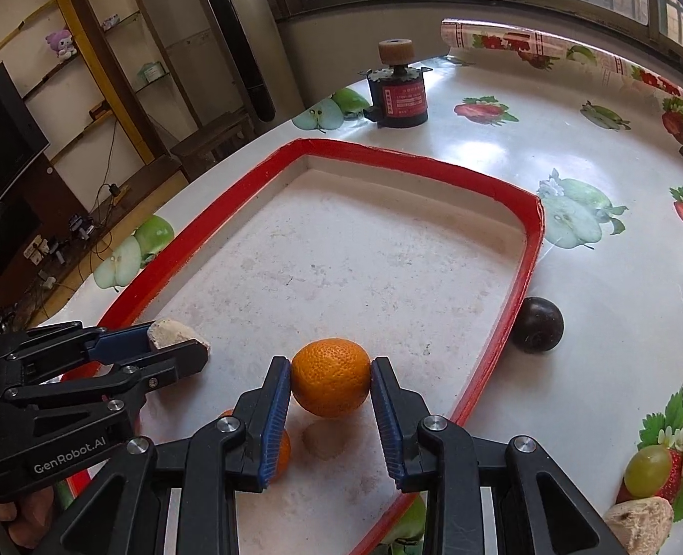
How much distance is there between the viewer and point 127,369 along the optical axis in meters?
0.109

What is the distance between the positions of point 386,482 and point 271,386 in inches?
2.67

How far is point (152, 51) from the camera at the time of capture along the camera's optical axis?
119.3cm

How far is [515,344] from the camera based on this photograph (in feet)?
0.438

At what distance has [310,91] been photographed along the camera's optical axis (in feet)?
5.948

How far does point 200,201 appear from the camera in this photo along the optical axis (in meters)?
0.255

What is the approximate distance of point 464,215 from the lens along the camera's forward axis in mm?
189

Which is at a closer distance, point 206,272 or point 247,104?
point 206,272

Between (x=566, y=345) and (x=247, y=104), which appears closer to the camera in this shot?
(x=566, y=345)

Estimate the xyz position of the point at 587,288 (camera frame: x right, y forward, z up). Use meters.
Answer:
(0.147, 0.140, -0.005)

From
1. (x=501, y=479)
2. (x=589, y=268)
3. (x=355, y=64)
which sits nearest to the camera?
(x=501, y=479)

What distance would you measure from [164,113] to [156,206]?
63.7cm

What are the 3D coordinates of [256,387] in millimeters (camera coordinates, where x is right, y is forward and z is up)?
(-44, 148, -57)

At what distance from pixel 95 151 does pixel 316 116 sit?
1875 millimetres

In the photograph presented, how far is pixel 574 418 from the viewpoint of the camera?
0.339ft

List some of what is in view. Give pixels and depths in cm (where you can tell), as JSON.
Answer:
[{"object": "orange", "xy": [330, 376], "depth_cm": 11.3}, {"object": "black-and-red motor", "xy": [397, 91], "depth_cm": 25.6}, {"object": "red-rimmed white tray", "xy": [420, 162], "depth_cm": 19.4}, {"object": "green grape", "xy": [647, 465]}, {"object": "dark plum", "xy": [536, 325], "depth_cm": 12.0}]

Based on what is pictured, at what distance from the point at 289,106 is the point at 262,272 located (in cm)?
188.7

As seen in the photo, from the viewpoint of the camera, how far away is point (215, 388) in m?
0.152
